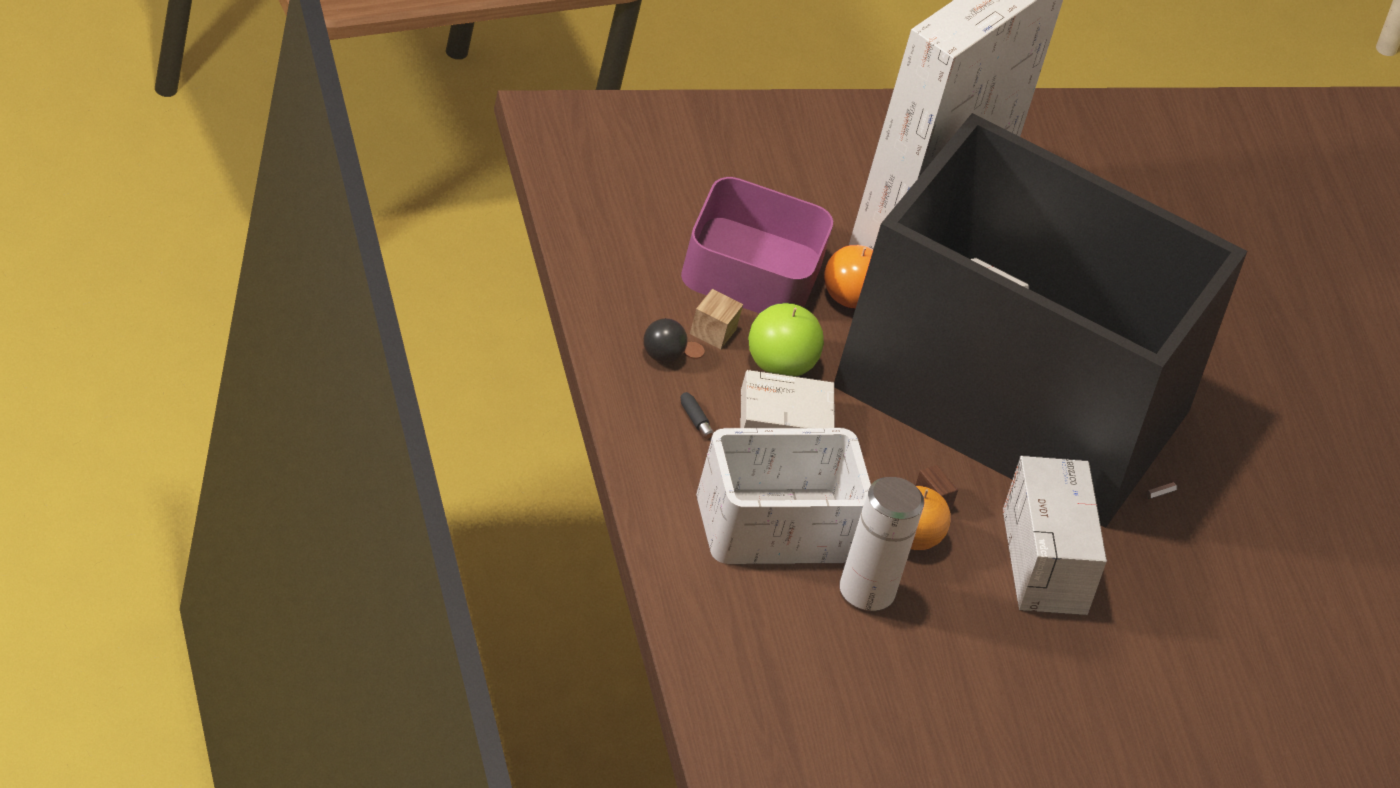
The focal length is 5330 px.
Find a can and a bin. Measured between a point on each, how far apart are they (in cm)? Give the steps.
Can: pixel (881, 543), depth ≈ 489.5 cm
Bin: pixel (782, 495), depth ≈ 504.4 cm
Difference in the image plane ≈ 9.8 cm
Depth difference = 504.4 - 489.5 = 14.9 cm
Total distance = √(difference in the image plane² + depth difference²) = √(9.8² + 14.9²) = 17.8 cm
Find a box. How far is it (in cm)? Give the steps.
Location: (785, 402)
Edge pixels: (741, 399), (833, 399)
Size in the image = 833 - 741 = 92 px
Actual size ≈ 9.0 cm
Depth = focal length × actual size / size in the image = 5330 × 9.0 / 92 = 521.4 cm
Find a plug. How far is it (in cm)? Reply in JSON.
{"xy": [696, 414], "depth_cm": 508.4}
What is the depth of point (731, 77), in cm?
666.7
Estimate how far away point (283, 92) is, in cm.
527.9
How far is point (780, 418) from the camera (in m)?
5.079
